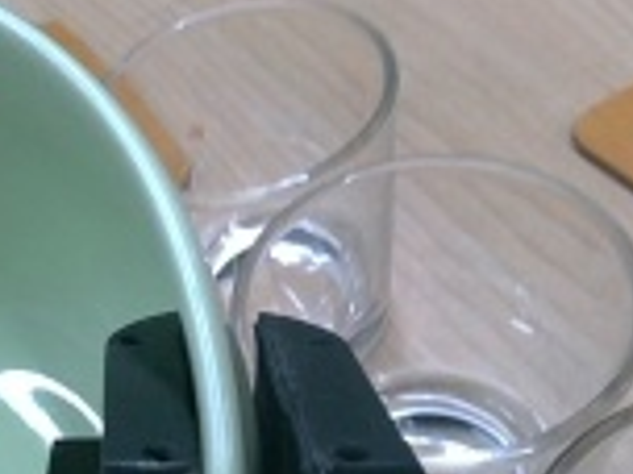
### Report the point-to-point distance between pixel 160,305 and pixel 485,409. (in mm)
138

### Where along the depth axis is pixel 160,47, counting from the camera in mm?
244

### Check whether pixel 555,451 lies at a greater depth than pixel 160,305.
yes

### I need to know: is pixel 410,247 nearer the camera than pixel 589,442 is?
no

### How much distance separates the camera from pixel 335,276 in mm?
226

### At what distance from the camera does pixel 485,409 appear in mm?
241

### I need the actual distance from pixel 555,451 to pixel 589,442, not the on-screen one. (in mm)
6

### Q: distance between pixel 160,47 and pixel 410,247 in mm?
95

